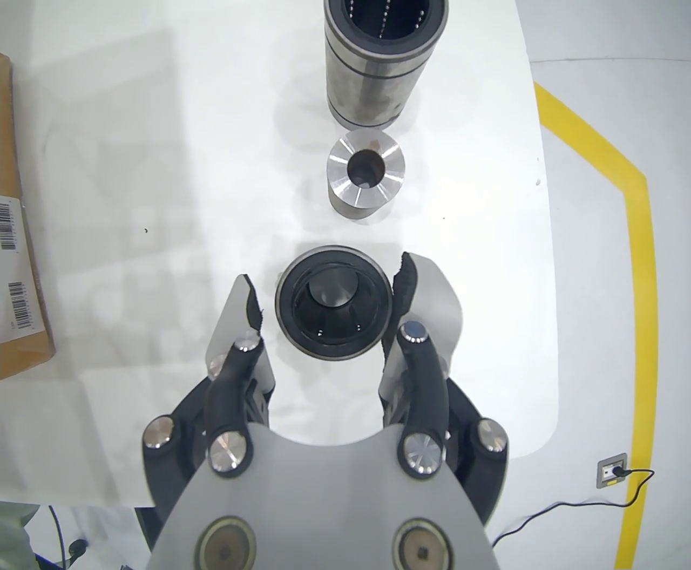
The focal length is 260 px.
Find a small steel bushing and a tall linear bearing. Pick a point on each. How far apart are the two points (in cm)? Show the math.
Small steel bushing: pixel (365, 180), depth ≈ 12.2 cm
Tall linear bearing: pixel (383, 59), depth ≈ 9.7 cm
Offset in the image plane ≈ 4.1 cm
Depth offset = 12.2 - 9.7 = 2.5 cm
Straight-line distance = √(offset in the image plane² + depth offset²) = √(4.1² + 2.5²) = 4.8 cm
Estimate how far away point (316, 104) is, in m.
0.17
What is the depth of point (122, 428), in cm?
18.9
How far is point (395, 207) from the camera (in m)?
0.17
